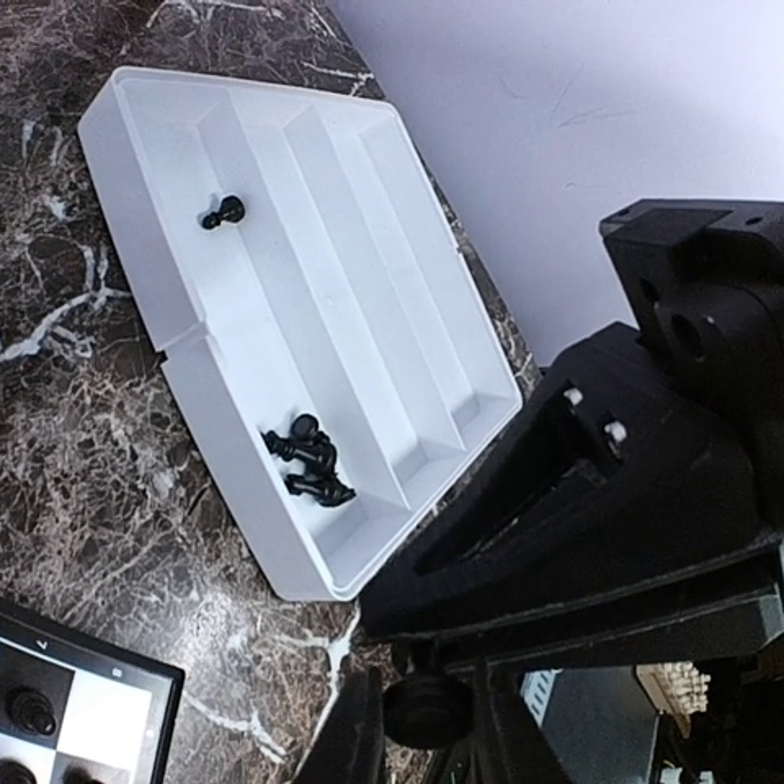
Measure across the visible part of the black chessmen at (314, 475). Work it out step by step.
True size: about 4.7 cm
Edges: (291, 426), (329, 506)
Size in pixels = sqrt((329 - 291)^2 + (506 - 426)^2) = 89 px
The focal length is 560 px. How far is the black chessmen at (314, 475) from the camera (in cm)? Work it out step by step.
Distance from the camera = focal length * true size / size in pixels = 560 * 4.7 / 89 = 29.6 cm
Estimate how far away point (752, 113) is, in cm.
44.8
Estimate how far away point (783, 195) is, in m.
0.476
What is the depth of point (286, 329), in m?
0.307
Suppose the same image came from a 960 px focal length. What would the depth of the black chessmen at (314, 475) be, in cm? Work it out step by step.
Distance from the camera = focal length * true size / size in pixels = 960 * 4.7 / 89 = 50.7 cm
